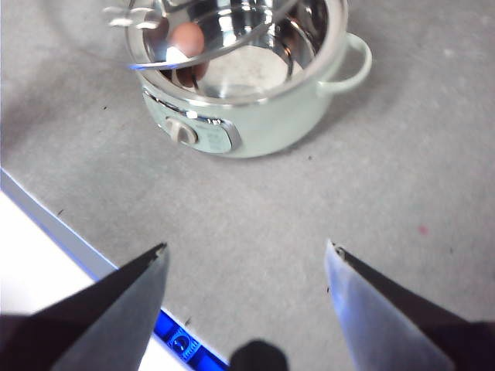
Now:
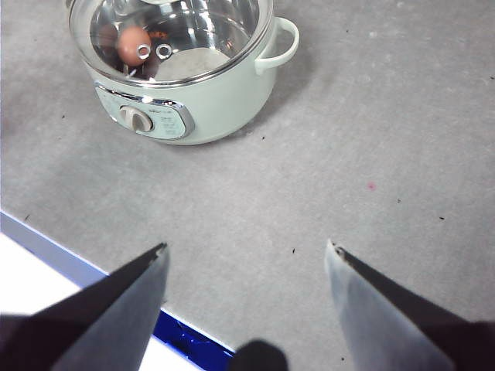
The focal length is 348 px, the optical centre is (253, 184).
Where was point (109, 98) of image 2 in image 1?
[155, 106]
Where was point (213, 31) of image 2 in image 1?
[272, 32]
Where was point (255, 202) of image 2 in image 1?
[293, 230]
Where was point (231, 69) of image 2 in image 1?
[291, 93]
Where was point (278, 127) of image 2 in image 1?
[327, 148]
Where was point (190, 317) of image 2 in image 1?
[212, 343]
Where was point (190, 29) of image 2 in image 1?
[247, 28]
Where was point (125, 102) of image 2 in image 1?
[172, 114]
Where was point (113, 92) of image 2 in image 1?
[157, 100]
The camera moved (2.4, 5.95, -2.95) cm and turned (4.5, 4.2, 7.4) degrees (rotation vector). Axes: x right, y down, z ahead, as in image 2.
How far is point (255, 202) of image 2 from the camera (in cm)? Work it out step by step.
Match in image 1: (293, 230)
Lens distortion: small
Without the rotation = (293, 230) rotated by (-4.5, -4.2, -7.4) degrees = (275, 254)
Disparity in y = 254 - 202 = 52 px
Pixels from centre = 254 - 184 = 70 px
Depth = (focal length * move down - pixels from centre * move ahead) / disparity = (348 * 5.95 - 70 * (-2.95)) / 52 = (2070.6 - (-206.5)) / 52 = 2277.1 / 52 = 43.8 cm
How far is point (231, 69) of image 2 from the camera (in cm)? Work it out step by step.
Match in image 1: (291, 93)
Lens distortion: small
Without the rotation = (291, 93) rotated by (-4.5, -4.2, -7.4) degrees = (255, 120)
Disparity in y = 120 - 69 = 51 px
Pixels from centre = 120 - 184 = -64 px
Depth = (focal length * move down - pixels from centre * move ahead) / disparity = (348 * 5.95 - (-64) * (-2.95)) / 51 = (2070.6 - 188.8) / 51 = 1881.8 / 51 = 36.9 cm
